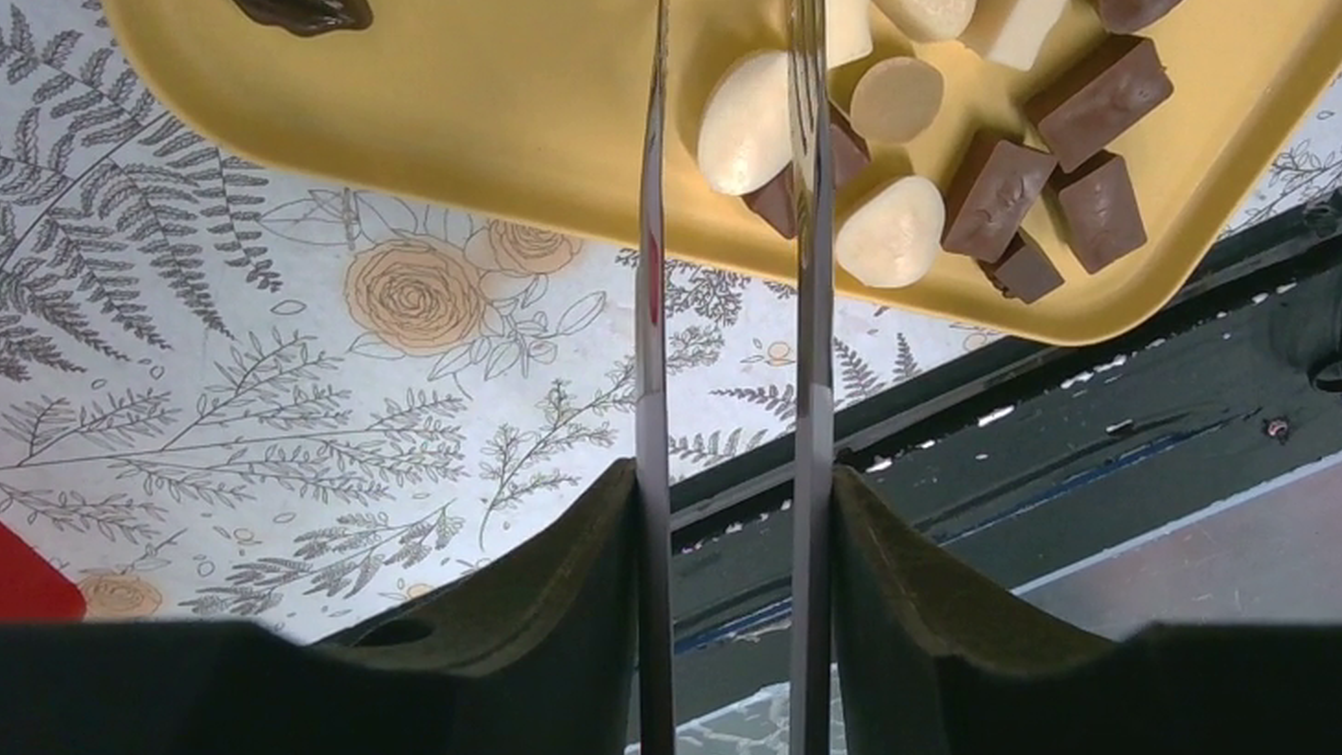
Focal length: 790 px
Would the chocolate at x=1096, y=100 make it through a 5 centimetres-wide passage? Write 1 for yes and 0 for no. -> 1
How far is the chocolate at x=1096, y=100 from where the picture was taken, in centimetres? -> Around 21.6 centimetres.
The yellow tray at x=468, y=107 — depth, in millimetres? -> 201 millimetres, roughly.
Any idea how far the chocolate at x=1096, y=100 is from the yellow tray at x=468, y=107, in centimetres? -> About 16.8 centimetres, straight-line.
